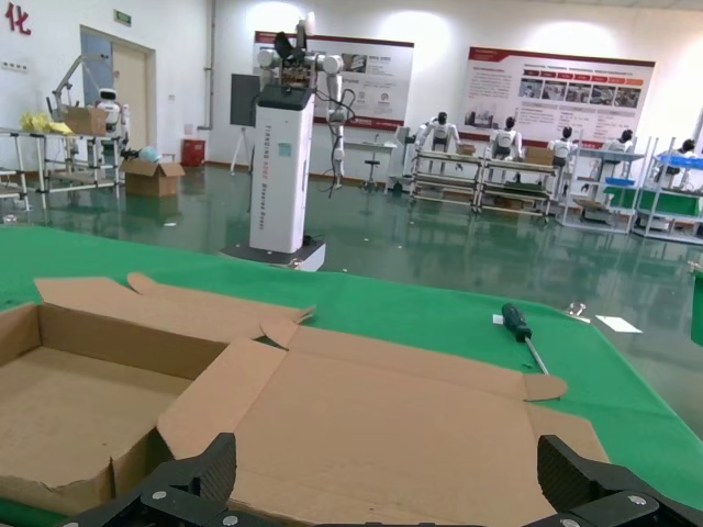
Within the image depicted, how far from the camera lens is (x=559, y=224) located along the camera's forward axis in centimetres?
564.8

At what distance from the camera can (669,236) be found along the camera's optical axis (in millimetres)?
5357

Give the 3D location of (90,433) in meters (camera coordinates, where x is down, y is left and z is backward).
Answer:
(0.146, 0.229, -0.371)

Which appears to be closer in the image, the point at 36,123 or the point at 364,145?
the point at 36,123

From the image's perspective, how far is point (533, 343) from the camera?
2.118 feet

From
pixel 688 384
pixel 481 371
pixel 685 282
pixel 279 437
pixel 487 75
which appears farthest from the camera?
pixel 487 75

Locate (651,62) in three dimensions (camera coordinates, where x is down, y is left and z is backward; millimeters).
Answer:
(-2716, -3961, -5653)

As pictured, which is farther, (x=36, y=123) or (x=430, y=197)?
(x=430, y=197)

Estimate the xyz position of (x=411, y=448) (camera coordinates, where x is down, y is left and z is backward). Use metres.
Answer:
(0.154, -0.049, -0.363)

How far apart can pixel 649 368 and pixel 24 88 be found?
20.397 ft

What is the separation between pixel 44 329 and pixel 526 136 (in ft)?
21.59

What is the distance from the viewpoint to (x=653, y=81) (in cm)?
567.3

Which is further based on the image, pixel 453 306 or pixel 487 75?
pixel 487 75

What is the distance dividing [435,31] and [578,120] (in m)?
2.36

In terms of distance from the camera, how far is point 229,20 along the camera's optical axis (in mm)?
6484

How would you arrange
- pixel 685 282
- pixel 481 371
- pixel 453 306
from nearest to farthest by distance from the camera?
pixel 481 371
pixel 453 306
pixel 685 282

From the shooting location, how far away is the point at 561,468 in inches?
5.29

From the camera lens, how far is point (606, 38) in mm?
5693

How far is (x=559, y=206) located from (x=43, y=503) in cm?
639.6

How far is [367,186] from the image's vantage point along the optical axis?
6.55 meters

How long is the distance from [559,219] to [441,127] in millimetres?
2036

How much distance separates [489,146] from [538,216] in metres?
1.18

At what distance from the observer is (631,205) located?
5.38m
